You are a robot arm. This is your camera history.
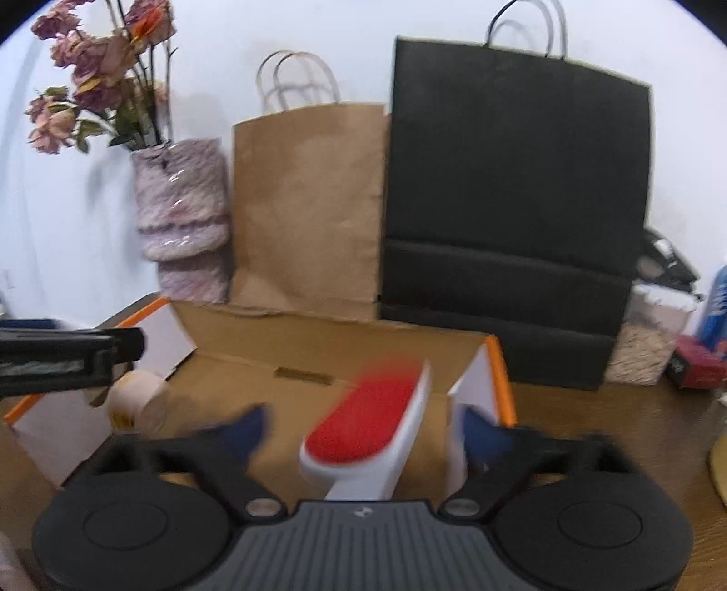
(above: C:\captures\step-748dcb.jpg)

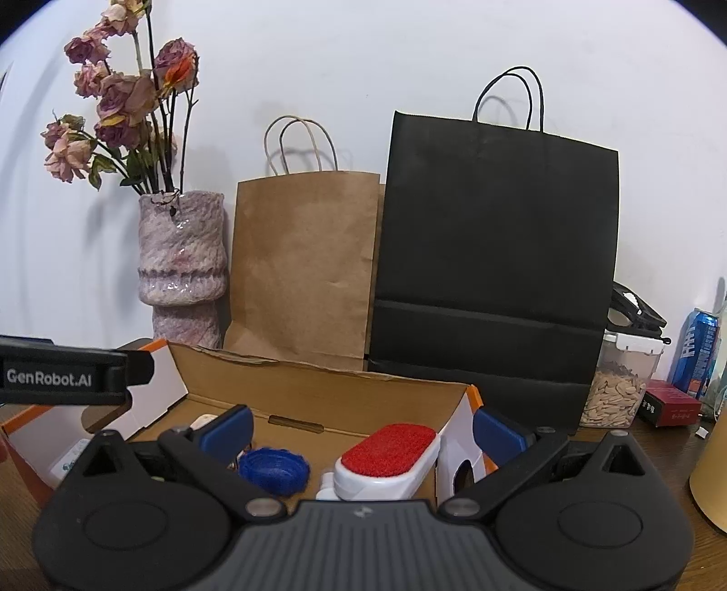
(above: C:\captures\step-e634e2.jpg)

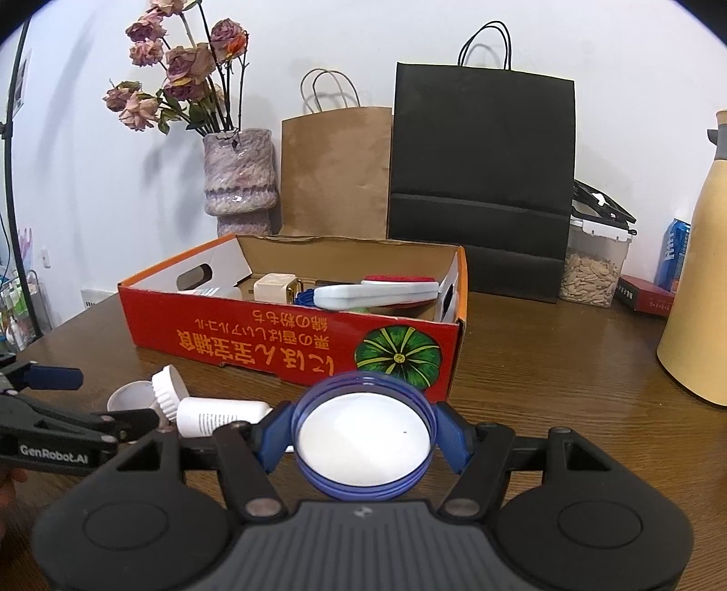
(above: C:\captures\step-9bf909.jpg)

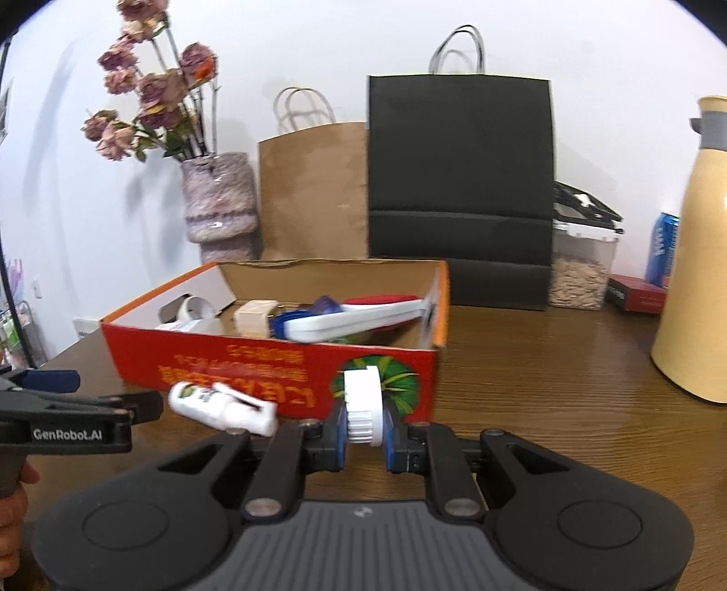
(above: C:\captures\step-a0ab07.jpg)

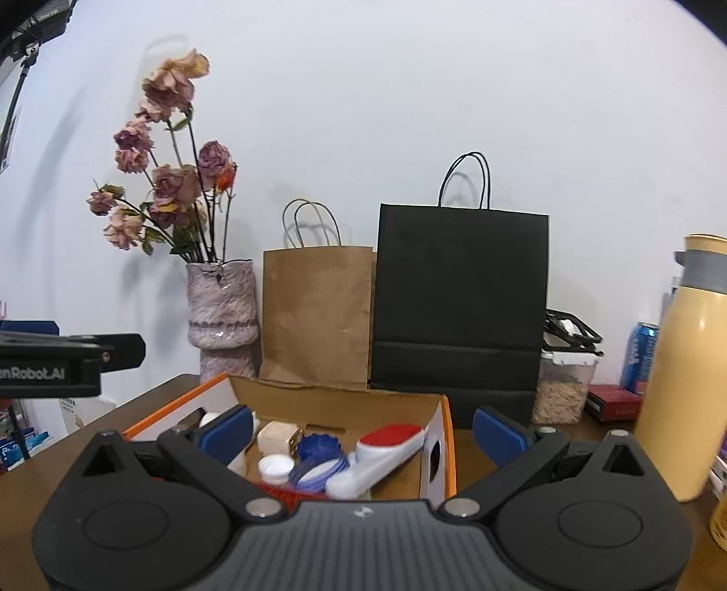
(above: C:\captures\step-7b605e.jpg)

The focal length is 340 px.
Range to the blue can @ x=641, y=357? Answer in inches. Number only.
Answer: 18.7
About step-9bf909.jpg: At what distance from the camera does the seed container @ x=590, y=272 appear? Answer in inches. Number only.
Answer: 15.9
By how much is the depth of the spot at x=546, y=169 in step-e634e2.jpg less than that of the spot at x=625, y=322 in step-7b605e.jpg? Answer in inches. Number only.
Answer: 9.5
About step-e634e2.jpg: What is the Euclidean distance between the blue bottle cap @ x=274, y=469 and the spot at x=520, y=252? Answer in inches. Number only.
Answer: 11.5
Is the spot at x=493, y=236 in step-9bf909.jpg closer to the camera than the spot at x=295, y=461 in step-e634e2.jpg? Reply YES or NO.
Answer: NO
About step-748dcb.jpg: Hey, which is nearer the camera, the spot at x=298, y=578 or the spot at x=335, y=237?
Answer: spot at x=298, y=578
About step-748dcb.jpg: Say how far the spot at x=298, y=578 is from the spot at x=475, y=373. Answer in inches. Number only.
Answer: 9.3
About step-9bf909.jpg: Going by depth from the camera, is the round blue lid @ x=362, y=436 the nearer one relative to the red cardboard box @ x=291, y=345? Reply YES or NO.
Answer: YES
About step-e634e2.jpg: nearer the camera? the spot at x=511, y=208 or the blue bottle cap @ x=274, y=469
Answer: blue bottle cap @ x=274, y=469
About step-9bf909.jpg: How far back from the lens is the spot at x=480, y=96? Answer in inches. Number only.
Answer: 13.7
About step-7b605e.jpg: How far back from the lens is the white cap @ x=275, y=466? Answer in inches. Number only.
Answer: 13.5
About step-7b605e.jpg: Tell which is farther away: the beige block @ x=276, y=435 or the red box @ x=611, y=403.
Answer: red box
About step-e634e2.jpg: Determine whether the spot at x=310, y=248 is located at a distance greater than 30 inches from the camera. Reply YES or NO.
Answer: NO
